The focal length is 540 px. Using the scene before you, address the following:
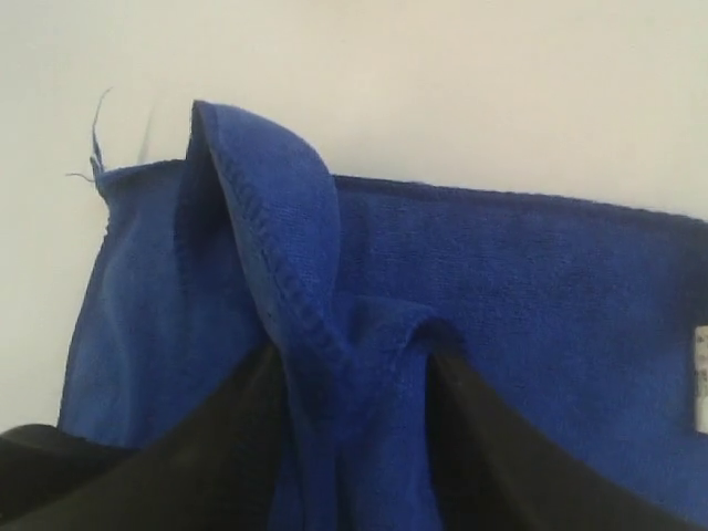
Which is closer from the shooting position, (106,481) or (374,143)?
(106,481)

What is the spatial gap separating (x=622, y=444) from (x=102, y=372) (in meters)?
0.218

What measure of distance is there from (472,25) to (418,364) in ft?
0.405

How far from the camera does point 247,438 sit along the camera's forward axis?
87mm

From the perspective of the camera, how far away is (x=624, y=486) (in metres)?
0.143

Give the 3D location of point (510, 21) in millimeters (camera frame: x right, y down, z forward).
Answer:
(55, -77, 191)

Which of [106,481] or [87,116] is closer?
[106,481]

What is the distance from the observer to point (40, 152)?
1.119ft

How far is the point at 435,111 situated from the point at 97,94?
21.9cm

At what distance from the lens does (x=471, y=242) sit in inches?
7.03

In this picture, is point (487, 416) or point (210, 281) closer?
point (487, 416)

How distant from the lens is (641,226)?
0.154 m

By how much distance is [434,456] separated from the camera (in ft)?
0.354

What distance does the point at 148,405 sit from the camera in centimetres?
23.1

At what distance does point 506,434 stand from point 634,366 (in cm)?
8.4

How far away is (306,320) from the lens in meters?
0.119

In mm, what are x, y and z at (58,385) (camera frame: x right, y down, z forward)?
(-154, 75, 288)
